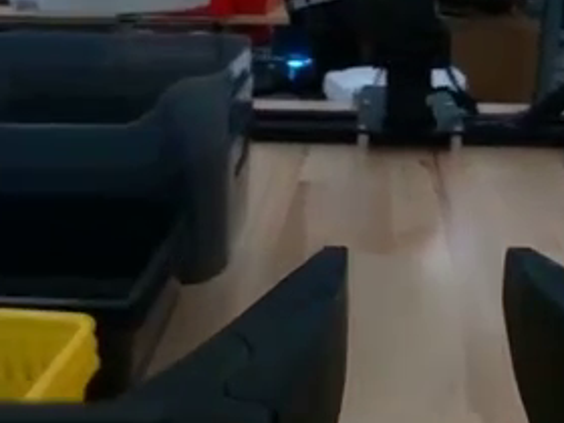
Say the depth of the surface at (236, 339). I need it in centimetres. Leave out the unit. 7.4
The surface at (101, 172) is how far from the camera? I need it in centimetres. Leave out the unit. 38.0
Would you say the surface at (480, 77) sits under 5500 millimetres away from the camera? yes
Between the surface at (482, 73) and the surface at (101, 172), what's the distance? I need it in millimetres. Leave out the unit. 2334
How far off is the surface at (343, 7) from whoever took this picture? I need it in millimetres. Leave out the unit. 564
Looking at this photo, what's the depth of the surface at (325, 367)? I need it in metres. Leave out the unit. 0.081
